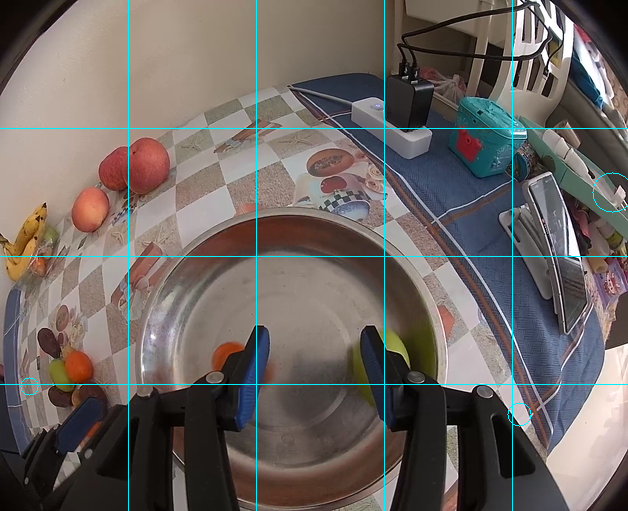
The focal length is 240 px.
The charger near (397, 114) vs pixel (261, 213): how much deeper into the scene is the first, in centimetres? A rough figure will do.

Roughly 3cm farther from the camera.

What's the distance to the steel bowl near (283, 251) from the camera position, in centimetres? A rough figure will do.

Somewhere near 21cm.

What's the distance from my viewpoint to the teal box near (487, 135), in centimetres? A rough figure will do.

I'd estimate 19cm.

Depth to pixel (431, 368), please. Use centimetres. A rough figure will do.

It's roughly 13cm from the lens.

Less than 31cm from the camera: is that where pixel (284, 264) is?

yes

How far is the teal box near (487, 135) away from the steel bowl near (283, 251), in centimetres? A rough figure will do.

approx 26cm

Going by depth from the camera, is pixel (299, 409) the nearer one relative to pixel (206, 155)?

yes

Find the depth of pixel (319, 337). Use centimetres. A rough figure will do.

Looks like 18cm.

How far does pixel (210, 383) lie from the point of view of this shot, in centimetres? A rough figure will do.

I'd say 7cm.

